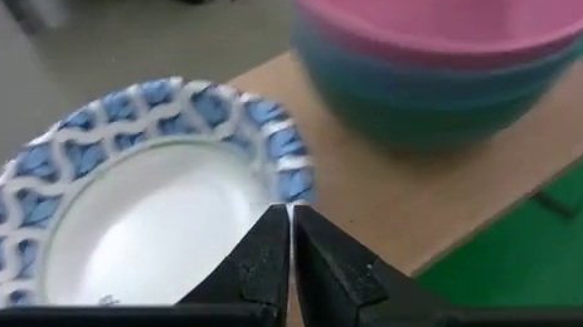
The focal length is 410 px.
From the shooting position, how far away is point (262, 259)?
0.073m

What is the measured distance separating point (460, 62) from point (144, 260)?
175 millimetres

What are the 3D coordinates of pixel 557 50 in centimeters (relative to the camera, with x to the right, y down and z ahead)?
(10.9, -4.6, 17.6)

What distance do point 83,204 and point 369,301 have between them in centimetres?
21.2

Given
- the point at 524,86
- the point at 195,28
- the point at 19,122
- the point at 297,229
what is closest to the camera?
the point at 297,229

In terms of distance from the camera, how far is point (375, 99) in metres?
0.192

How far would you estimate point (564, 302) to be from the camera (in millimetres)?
340

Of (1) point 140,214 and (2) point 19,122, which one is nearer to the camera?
(1) point 140,214

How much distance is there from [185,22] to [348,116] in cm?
221.5

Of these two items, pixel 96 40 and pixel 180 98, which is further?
pixel 96 40

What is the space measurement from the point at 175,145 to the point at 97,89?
6.383 ft

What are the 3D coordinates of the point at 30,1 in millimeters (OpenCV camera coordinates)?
(-1774, -1102, 2574)

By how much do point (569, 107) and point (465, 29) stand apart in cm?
8.6

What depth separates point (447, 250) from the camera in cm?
22.3

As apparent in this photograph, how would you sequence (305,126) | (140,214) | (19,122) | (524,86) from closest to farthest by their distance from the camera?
(524,86) → (140,214) → (305,126) → (19,122)

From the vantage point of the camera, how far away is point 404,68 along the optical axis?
174mm

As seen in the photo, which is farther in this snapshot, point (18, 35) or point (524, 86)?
point (18, 35)

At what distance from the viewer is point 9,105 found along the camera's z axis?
1.925 metres

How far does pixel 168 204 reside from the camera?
0.732ft

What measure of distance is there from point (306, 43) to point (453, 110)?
7.5cm

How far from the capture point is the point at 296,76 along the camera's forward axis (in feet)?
1.035

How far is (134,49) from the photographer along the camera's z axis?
2.098 meters

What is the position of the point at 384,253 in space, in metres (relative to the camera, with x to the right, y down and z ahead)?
(0.048, 0.047, 0.221)
